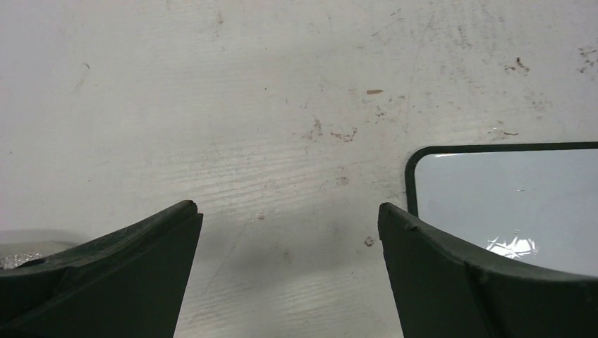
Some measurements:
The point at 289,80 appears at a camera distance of two hundred twenty-two millimetres.
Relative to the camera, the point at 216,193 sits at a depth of two hundred six millimetres.
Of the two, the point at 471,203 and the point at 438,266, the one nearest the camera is the point at 438,266.
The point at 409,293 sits one hundred seven millimetres from the camera.
